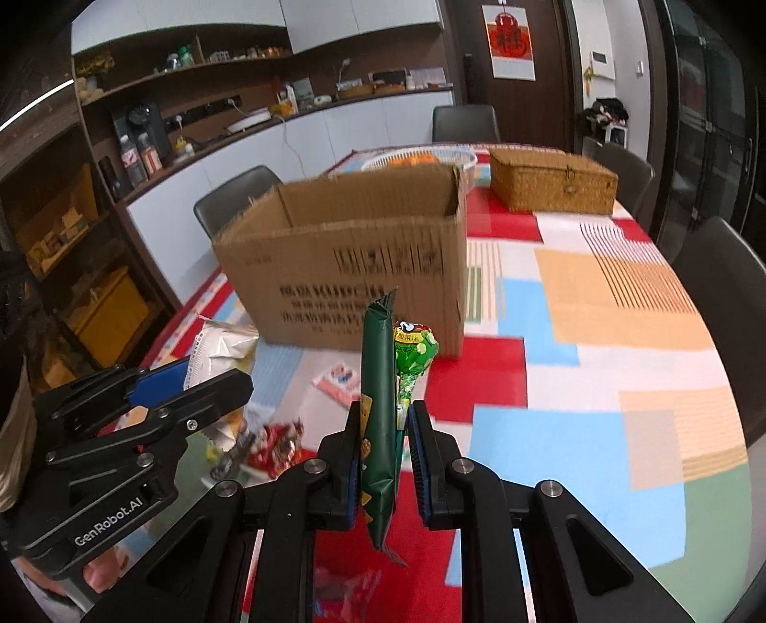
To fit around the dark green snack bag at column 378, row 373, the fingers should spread 1.0cm.
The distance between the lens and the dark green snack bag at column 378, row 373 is 8.7cm.
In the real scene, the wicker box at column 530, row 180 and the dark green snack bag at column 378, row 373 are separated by 51.9cm, point to point.
